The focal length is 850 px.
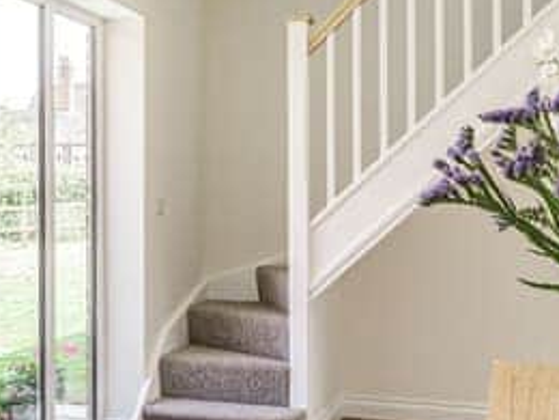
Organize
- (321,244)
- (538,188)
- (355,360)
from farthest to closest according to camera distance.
(355,360) → (321,244) → (538,188)

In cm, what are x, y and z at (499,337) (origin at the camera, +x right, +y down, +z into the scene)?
(124, 71, 475)

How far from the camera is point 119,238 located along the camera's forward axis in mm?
4365

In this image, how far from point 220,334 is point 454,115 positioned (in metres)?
1.74

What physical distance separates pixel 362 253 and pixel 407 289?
85 cm

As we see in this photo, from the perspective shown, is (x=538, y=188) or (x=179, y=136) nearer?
(x=538, y=188)

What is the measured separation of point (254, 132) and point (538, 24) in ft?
5.99

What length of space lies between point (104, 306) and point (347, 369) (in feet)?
4.94

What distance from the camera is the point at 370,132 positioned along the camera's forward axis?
16.4ft

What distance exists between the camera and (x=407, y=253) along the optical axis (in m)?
4.87

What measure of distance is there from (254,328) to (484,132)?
1.58 meters

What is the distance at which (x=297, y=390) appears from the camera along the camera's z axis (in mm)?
4216

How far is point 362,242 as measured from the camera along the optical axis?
4152 mm

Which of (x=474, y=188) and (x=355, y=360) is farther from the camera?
(x=355, y=360)

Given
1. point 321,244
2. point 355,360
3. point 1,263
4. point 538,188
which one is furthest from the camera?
point 355,360

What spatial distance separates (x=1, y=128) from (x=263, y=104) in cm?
195

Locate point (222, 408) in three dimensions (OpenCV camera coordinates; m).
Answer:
(-0.28, 0.99, 4.21)

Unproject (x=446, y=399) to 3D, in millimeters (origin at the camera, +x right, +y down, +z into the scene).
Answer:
(950, 1081, 4817)

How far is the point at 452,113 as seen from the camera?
4093mm

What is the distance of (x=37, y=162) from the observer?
381 centimetres

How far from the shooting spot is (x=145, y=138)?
4359 millimetres

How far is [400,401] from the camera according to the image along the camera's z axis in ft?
16.0
